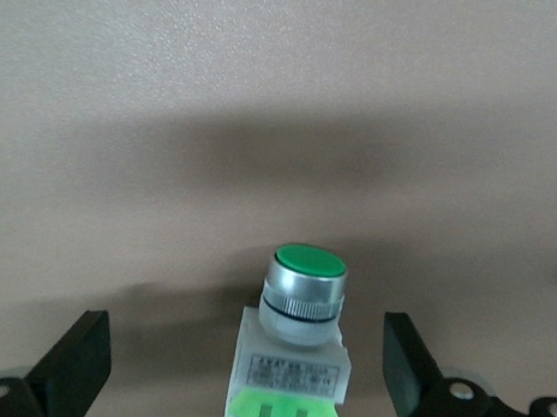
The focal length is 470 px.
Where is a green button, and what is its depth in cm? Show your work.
Pixel: (312, 261)
Endpoints: (276, 252), (345, 269)
Span in pixels = √((345 − 276)² + (269 − 252)²) = 71 px
True span ≈ 2.5 cm
Distance = focal length × true span ÷ span in pixels = 470 × 2.5 ÷ 71 = 16.5 cm
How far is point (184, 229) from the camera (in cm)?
17.2
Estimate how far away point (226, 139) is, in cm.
16.8
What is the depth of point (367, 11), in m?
0.165
